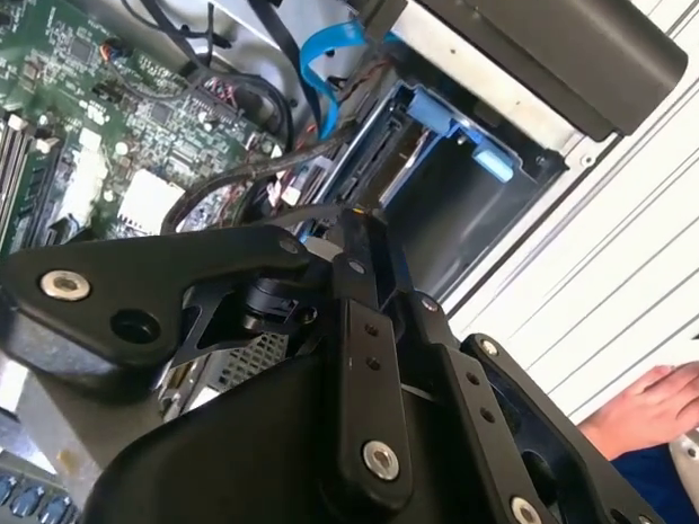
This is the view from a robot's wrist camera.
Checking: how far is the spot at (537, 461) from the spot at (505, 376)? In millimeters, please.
Approx. 20 mm
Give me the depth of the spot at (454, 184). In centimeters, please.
Approx. 25.6 cm
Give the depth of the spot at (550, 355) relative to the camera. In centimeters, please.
Approx. 40.8 cm
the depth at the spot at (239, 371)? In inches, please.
Approx. 9.6 in
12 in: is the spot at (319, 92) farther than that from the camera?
Nope
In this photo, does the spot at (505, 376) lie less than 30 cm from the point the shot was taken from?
Yep
